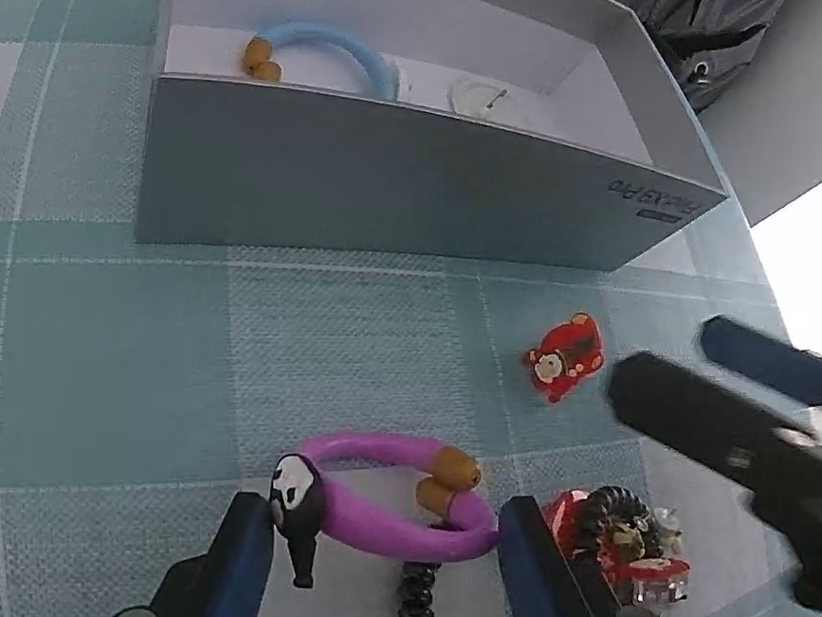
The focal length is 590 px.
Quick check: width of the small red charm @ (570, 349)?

around 0.7 inches

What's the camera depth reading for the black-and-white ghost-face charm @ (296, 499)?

around 4.3 inches

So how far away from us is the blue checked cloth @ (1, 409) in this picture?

around 4.6 inches

